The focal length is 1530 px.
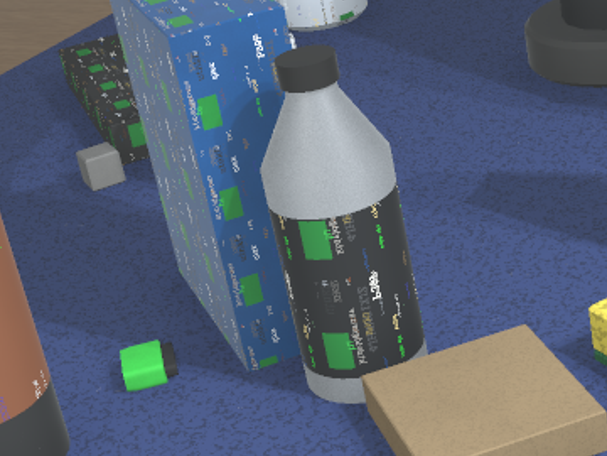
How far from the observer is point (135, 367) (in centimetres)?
84.1

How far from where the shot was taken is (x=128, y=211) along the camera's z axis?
1071 mm

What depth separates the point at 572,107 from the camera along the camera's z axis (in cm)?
109.1

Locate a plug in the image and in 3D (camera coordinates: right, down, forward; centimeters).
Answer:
(147, 365), at (-8.4, 7.5, 84.0)

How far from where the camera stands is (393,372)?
764 mm

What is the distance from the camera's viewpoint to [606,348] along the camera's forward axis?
0.764 meters

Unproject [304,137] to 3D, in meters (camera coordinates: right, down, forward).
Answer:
(0.001, -0.043, 0.738)

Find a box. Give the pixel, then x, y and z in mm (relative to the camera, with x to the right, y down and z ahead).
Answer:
[211, 134], at (-46, -47, 782)

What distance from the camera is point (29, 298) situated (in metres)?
0.977

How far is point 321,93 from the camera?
73.7cm

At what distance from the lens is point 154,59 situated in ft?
2.668
